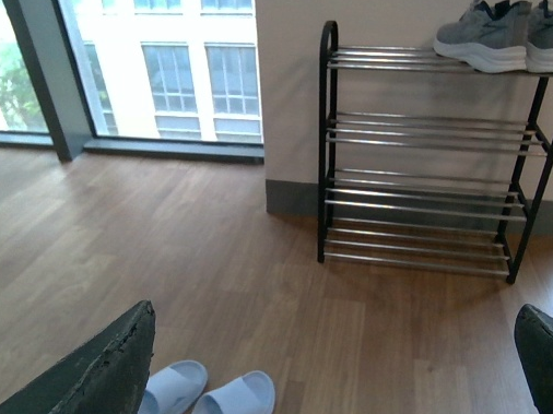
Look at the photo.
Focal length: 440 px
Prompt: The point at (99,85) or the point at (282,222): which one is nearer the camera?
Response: point at (282,222)

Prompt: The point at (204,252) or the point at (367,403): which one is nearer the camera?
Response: point at (367,403)

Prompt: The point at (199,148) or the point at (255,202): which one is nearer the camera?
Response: point at (255,202)

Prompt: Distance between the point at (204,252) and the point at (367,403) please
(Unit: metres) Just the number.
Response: 0.59

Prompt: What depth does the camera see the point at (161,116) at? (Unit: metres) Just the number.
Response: 1.74

